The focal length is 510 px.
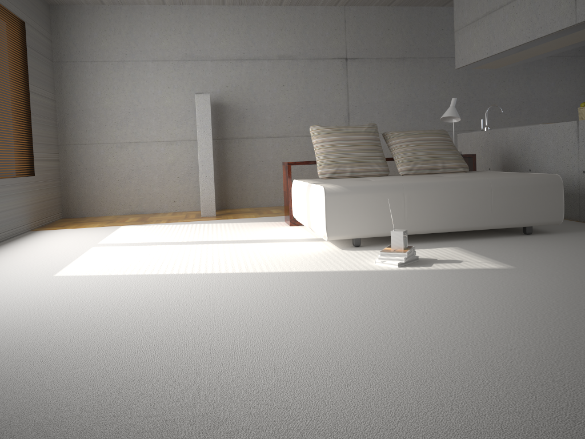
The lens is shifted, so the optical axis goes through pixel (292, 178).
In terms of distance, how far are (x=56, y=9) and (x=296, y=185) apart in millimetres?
4811

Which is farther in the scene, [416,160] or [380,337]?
[416,160]

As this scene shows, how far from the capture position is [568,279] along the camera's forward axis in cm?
289

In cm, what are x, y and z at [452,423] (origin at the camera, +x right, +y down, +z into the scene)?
(45, 69, 142)

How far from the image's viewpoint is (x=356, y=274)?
325 cm

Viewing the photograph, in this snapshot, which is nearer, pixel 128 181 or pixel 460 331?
pixel 460 331

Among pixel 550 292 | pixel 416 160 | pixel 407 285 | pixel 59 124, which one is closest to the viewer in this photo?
pixel 550 292

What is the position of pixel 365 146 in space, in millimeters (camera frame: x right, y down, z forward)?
(793, -353, 5498)

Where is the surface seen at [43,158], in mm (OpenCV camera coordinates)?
(-3343, -275, 6786)

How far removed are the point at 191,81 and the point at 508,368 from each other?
676 cm

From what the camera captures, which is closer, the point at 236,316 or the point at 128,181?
the point at 236,316

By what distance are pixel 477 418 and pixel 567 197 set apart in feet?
14.7

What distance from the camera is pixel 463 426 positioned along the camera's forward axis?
1406 millimetres

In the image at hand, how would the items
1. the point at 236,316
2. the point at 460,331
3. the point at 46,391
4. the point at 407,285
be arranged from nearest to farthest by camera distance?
the point at 46,391 < the point at 460,331 < the point at 236,316 < the point at 407,285

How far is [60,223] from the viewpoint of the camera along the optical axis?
6.90m

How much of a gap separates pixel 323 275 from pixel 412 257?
71 centimetres

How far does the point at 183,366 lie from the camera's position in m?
1.89

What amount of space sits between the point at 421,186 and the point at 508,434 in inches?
116

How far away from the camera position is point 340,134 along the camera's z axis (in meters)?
5.55

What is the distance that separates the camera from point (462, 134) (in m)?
7.35

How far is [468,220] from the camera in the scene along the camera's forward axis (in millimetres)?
4244

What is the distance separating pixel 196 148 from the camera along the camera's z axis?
7787mm

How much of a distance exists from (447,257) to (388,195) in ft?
2.40
